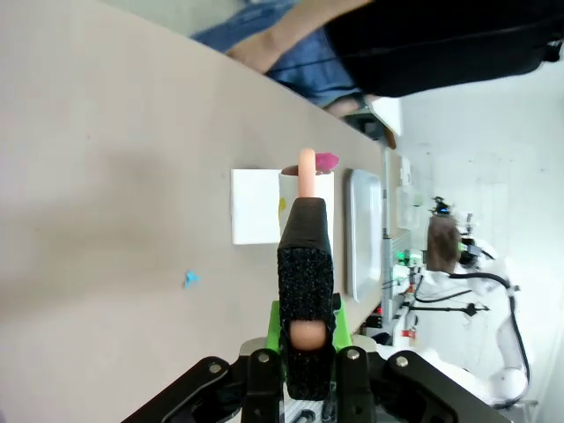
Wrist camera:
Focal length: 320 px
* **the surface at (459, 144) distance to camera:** 310.6 cm.
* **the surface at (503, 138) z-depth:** 281.1 cm.
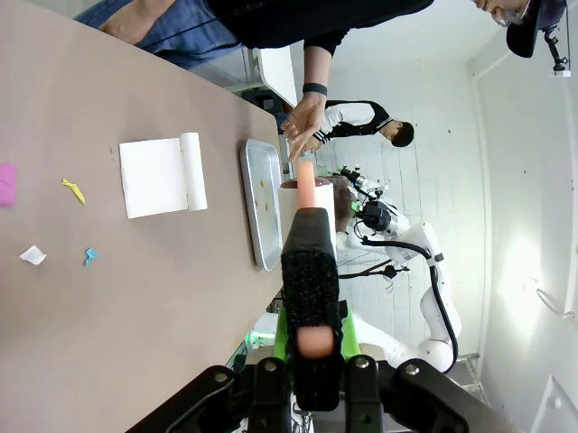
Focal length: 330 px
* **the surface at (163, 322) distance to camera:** 45.5 cm.
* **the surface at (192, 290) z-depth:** 54.9 cm.
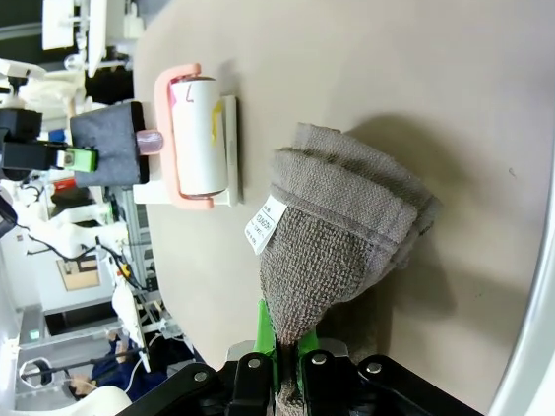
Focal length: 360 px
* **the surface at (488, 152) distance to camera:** 14.1 cm.
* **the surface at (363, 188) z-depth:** 11.9 cm.
